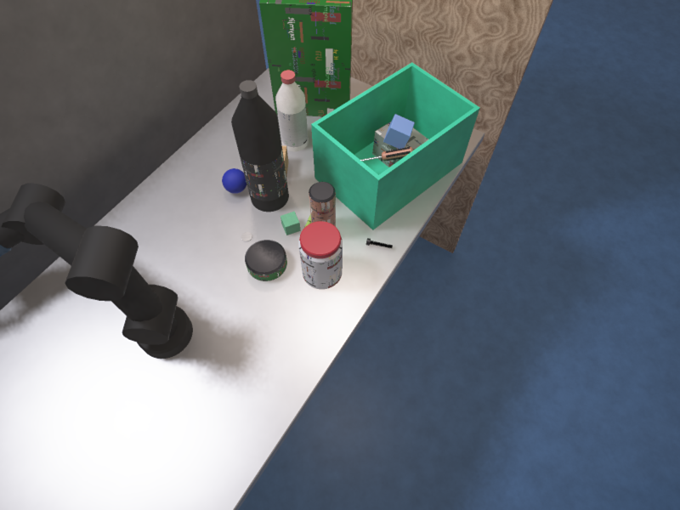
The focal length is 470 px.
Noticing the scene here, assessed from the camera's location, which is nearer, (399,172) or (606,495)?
(399,172)

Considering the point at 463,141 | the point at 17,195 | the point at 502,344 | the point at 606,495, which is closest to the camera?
the point at 17,195

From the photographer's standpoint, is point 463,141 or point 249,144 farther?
point 463,141

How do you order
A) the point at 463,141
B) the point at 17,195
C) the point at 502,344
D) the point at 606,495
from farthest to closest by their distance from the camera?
the point at 502,344, the point at 606,495, the point at 463,141, the point at 17,195

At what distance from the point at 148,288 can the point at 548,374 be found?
1.47 meters

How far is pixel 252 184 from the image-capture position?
1.00m

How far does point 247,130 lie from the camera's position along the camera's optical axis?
2.858 feet

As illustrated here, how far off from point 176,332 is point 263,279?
0.646 feet

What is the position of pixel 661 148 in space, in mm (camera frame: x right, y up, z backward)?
(1554, 515, -2294)

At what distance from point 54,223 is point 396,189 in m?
0.62

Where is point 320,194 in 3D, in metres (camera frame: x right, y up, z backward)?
(-0.038, 0.119, -0.932)

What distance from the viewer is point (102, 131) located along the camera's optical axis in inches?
42.68

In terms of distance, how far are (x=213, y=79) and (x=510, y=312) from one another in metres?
1.34

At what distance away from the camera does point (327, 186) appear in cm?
94.2

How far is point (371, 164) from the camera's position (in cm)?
114.6

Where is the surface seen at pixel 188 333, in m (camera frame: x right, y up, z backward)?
(-0.286, -0.148, -0.895)

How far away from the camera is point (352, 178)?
38.71 inches

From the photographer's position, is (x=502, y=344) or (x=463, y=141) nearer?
(x=463, y=141)

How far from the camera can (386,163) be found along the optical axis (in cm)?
113.6

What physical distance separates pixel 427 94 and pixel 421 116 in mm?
69

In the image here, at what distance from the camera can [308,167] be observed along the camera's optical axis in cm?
114.4

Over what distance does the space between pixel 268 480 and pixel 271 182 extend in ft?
3.40

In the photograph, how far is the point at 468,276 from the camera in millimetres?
1924
